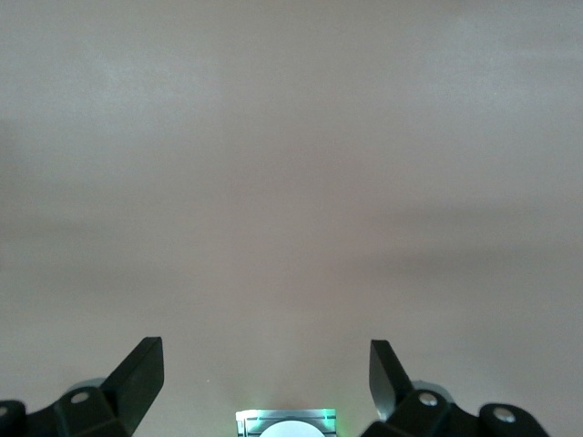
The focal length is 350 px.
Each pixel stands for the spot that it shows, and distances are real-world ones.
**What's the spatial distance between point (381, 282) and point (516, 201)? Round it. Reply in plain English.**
The distance is about 26 centimeters.

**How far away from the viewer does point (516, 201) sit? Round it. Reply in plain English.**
Depth: 58 centimeters.

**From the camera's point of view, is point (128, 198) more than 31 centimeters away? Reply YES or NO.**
YES

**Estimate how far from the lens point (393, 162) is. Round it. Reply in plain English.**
About 56 centimeters from the camera.

